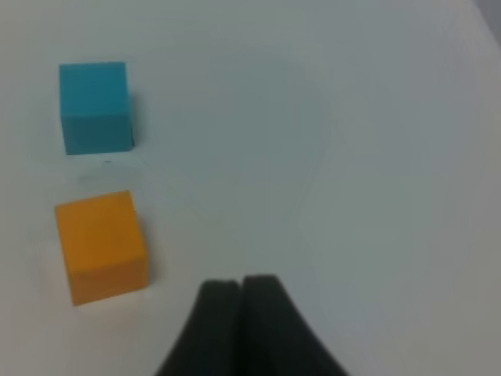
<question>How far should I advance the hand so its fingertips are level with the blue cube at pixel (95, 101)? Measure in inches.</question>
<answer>Approx. 11.5 in.</answer>
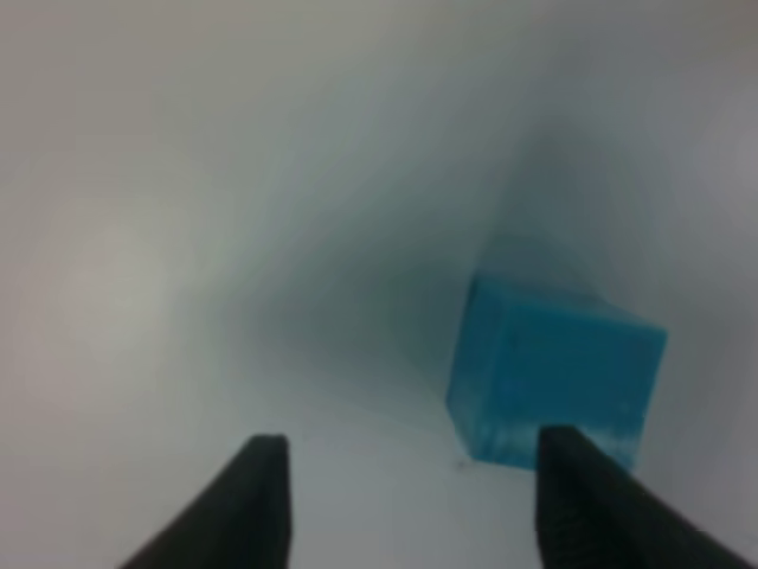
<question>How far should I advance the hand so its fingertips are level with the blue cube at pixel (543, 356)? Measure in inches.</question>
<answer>Approx. 2.0 in.</answer>
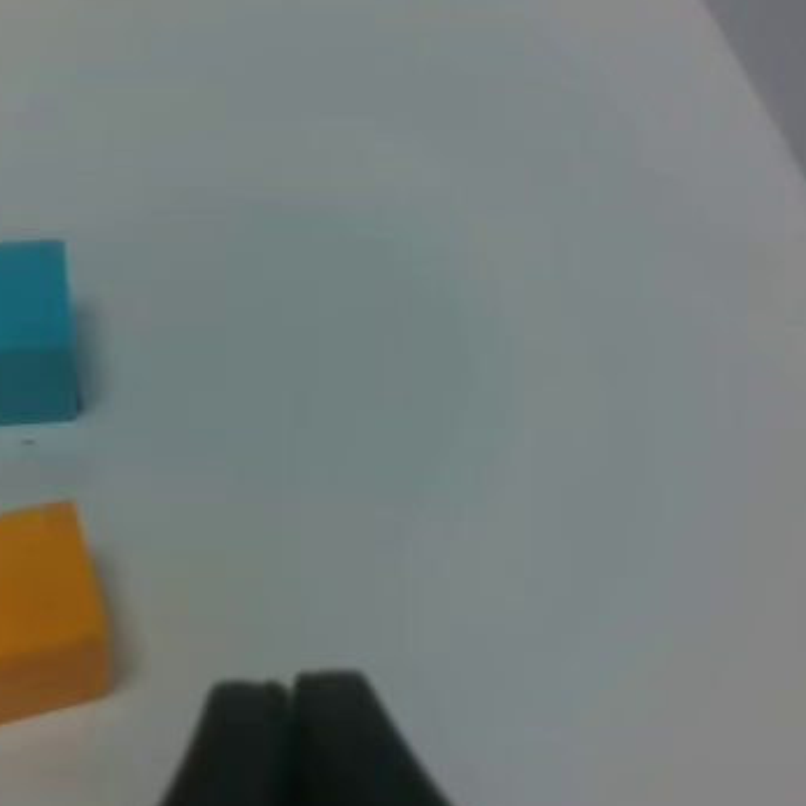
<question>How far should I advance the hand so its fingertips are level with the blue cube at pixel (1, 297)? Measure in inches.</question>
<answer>Approx. 11.9 in.</answer>
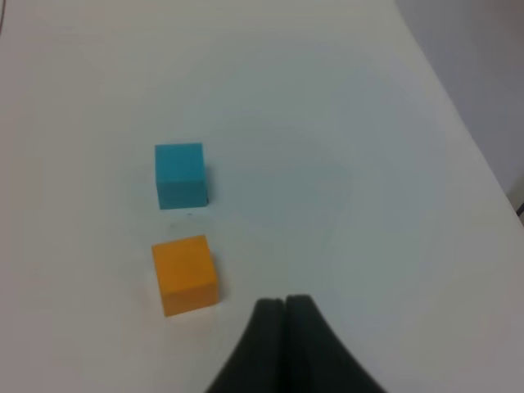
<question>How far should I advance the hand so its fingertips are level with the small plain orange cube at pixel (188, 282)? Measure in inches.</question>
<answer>Approx. 8.0 in.</answer>
